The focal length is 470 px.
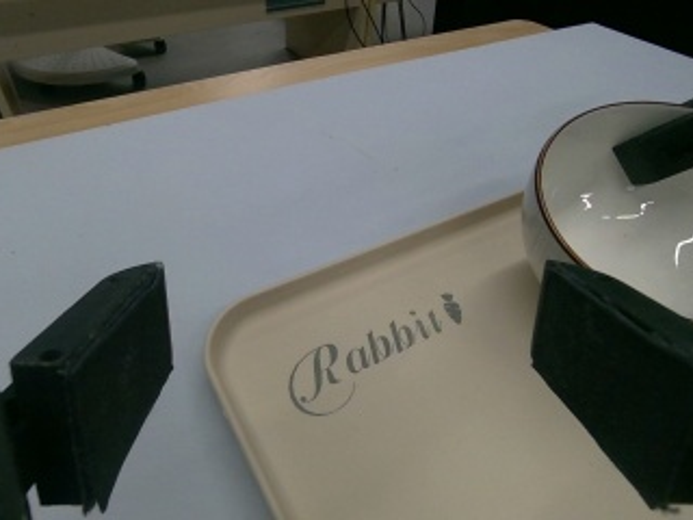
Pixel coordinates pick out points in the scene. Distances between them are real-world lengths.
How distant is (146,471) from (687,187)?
28.7 centimetres

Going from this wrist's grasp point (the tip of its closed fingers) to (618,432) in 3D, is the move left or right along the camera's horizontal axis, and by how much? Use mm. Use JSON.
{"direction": "right", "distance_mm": 45}

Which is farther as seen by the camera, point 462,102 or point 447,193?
point 462,102

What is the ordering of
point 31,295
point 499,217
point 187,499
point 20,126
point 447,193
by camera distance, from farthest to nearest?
point 20,126
point 447,193
point 499,217
point 31,295
point 187,499

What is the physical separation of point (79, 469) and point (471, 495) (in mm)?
158

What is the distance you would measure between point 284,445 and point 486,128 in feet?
1.020

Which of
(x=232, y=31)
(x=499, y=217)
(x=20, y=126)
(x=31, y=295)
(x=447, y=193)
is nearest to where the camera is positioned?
(x=31, y=295)

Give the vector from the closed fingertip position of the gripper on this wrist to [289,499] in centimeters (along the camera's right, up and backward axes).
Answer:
(-2.1, -8.2, -6.1)

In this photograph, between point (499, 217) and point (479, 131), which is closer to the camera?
point (499, 217)

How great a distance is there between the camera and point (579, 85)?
0.472m

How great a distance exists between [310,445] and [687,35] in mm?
974

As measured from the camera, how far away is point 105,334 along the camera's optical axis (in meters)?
0.069

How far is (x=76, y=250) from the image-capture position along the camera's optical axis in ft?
0.856

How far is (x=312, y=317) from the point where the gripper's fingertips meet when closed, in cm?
12.6

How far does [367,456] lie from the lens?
0.189 m

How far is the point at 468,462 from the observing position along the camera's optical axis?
192 millimetres

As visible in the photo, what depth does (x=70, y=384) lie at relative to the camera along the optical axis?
60 millimetres

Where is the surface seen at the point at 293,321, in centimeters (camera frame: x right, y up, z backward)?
(-2.7, -3.1, -23.4)

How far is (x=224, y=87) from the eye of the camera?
45.7 centimetres

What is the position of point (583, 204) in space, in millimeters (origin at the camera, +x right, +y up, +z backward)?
(122, 29, -255)

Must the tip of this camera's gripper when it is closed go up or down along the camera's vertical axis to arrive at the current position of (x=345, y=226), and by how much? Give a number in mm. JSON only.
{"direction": "up", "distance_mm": 28}

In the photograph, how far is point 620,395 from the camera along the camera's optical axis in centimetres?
7.9

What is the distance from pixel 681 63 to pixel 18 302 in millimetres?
647

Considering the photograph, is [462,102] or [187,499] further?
[462,102]

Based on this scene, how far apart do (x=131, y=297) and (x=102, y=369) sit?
0.051 feet

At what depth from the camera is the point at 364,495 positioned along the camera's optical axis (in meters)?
0.178

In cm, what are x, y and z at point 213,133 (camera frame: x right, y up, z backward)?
(-10.6, 10.1, -36.6)
